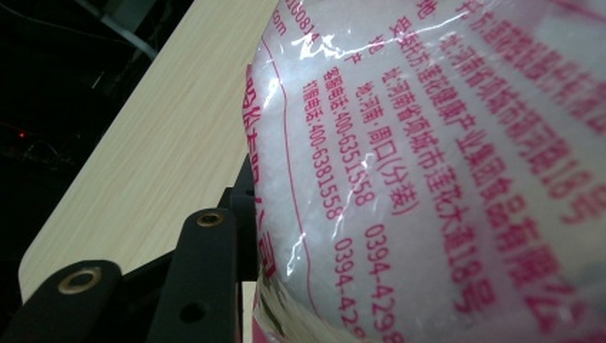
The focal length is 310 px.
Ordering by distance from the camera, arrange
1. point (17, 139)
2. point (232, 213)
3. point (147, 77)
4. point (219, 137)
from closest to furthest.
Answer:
point (232, 213)
point (219, 137)
point (147, 77)
point (17, 139)

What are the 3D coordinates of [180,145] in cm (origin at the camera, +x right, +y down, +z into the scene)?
(-12.6, -2.8, 32.1)

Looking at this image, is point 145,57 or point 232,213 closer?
point 232,213

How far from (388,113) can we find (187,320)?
0.058 m

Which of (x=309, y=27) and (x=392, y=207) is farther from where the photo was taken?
(x=309, y=27)

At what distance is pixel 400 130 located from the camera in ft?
0.220

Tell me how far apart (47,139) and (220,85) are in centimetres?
178.4

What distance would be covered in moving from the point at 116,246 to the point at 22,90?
1.510 meters

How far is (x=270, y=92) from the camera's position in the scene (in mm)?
93

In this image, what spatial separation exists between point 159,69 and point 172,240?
23.8 centimetres

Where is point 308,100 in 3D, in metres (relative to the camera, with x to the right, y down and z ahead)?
(0.001, -0.020, 0.086)

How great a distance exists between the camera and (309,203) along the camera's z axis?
0.072 metres

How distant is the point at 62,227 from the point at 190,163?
22.5 centimetres

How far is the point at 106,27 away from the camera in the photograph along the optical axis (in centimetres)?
142.5

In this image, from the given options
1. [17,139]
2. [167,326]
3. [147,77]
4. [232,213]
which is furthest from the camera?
[17,139]

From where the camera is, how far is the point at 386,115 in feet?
0.231

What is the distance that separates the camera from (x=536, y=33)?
59 mm

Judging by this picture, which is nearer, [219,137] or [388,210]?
[388,210]

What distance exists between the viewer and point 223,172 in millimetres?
276

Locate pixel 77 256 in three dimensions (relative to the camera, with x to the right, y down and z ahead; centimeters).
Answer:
(-25.4, 9.6, 34.7)

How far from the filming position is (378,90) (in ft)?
0.243

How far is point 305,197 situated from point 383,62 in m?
0.039

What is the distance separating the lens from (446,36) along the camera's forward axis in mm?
70
